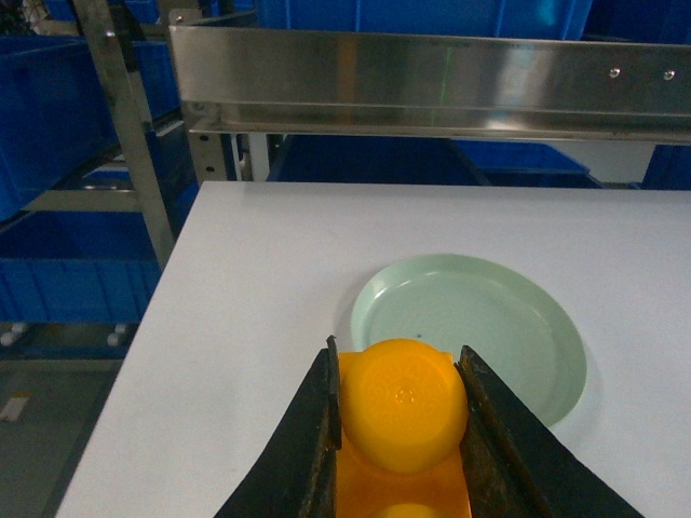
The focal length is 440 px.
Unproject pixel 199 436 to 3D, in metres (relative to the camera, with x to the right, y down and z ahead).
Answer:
(-0.107, 0.114, 0.297)

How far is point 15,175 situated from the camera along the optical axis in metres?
0.53

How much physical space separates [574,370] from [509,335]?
0.06 m

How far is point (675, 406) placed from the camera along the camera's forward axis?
32.8cm

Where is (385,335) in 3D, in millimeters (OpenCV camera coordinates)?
(25, 54, 365)

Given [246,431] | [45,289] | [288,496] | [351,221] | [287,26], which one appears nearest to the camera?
[288,496]

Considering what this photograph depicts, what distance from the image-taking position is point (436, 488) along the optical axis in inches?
3.47

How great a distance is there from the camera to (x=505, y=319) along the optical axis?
38.4 centimetres

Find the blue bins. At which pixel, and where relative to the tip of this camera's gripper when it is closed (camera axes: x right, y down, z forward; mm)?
[65, 140], offset (-440, -215, 543)

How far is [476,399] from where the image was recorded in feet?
0.27

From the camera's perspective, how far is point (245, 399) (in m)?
0.32

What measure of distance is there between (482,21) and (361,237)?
0.24 meters

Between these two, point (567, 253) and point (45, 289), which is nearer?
point (567, 253)

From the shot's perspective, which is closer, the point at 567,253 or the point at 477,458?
the point at 477,458

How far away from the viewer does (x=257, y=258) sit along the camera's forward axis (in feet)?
1.47

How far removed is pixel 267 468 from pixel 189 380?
29.3 cm

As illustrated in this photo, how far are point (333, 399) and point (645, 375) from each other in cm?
36.1

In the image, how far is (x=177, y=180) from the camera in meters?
0.69
